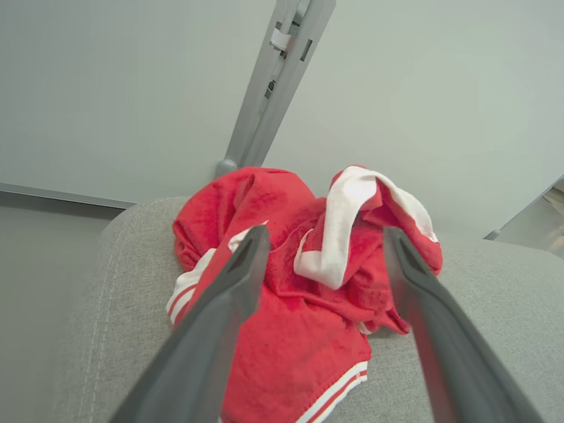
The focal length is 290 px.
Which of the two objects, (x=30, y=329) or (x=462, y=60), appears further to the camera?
(x=462, y=60)

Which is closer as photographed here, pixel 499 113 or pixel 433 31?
pixel 433 31

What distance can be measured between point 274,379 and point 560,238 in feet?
10.901

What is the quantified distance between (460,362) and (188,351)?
5.9 centimetres

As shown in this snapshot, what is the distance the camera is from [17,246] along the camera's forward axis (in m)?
0.556

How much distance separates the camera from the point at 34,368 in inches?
17.35

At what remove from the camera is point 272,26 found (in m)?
0.451

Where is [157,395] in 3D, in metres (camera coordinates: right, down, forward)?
(-0.023, 0.034, 0.055)

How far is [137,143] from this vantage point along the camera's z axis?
54.7 centimetres

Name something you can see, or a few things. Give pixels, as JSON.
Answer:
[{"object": "thicker striped cuff", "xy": [188, 288]}]

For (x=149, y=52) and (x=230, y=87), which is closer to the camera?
(x=149, y=52)

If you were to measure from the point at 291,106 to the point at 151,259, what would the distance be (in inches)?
15.55

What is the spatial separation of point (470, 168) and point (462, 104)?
0.737 feet

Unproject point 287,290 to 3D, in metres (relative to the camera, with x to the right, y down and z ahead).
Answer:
(0.004, 0.045, 0.162)

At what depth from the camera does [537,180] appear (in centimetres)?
82.7

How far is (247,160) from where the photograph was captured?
24.14 inches

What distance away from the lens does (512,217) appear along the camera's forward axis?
94.8cm

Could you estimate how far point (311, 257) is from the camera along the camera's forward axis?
15.9 cm
